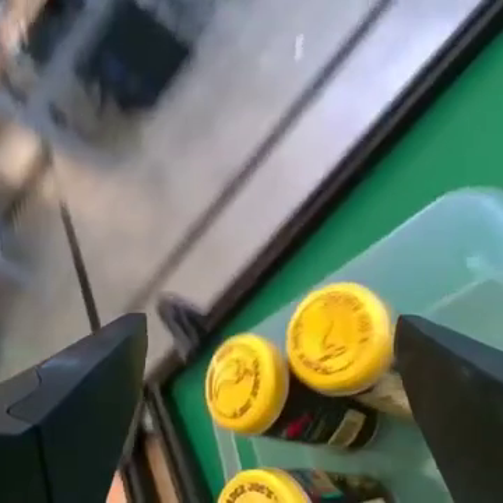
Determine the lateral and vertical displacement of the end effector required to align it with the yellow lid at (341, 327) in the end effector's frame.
right by 4.5 cm, then down by 4.3 cm
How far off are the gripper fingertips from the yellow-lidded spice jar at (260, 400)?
12.0 cm
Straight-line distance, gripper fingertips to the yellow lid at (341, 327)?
10.2 cm
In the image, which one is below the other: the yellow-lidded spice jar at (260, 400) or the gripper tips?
the yellow-lidded spice jar at (260, 400)
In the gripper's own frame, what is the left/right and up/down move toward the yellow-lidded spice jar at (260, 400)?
right by 1.1 cm, then down by 8.4 cm
